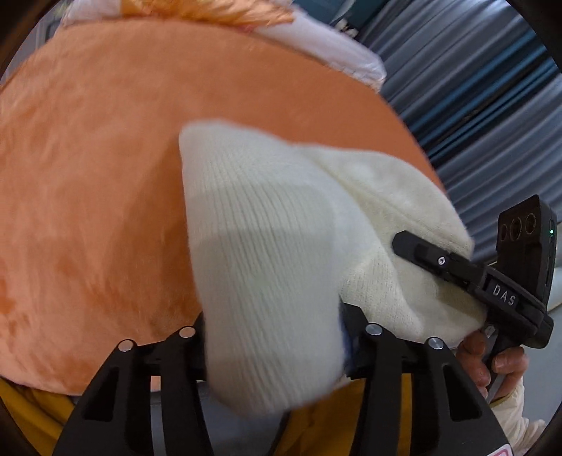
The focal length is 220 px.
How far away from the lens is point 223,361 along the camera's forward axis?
68 millimetres

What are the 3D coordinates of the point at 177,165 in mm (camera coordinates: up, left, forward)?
(83, 124, 227)

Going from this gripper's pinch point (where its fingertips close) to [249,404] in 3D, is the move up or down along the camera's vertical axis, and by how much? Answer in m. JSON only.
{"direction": "down", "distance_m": 0.026}

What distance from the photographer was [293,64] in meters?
0.565

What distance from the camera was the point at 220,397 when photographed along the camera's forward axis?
6.4cm

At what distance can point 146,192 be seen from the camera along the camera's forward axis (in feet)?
0.642

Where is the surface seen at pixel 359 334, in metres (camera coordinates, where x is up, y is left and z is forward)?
(-0.040, -0.031, 0.076)

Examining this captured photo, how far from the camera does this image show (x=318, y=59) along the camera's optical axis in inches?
29.68

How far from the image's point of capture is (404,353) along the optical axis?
0.211 feet

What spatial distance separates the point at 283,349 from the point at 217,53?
2.038ft

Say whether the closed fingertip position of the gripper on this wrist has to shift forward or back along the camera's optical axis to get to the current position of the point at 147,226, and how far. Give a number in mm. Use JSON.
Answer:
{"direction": "forward", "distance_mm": 53}

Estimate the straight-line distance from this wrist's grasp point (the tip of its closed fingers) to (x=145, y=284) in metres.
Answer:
0.126

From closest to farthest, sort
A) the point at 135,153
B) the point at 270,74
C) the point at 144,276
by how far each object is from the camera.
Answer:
the point at 144,276
the point at 135,153
the point at 270,74

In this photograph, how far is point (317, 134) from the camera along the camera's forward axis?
39.5 centimetres

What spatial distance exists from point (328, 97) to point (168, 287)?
0.631 metres

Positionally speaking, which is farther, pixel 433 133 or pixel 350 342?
pixel 433 133

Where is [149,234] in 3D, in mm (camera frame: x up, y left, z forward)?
(0, 128, 181)

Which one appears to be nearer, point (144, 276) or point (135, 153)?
point (144, 276)

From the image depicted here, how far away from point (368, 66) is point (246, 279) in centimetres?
136.6

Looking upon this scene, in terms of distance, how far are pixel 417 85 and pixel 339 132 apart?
1355mm

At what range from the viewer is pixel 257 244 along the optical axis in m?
0.092

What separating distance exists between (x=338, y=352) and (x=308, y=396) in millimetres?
22

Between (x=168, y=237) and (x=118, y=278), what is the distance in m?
0.065

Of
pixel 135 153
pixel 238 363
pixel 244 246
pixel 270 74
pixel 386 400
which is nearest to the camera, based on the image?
pixel 386 400

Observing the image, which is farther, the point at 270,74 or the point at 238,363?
the point at 270,74

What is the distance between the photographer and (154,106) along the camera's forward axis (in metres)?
0.243

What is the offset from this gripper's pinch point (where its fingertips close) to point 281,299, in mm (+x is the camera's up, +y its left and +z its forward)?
(10, 0, -50)
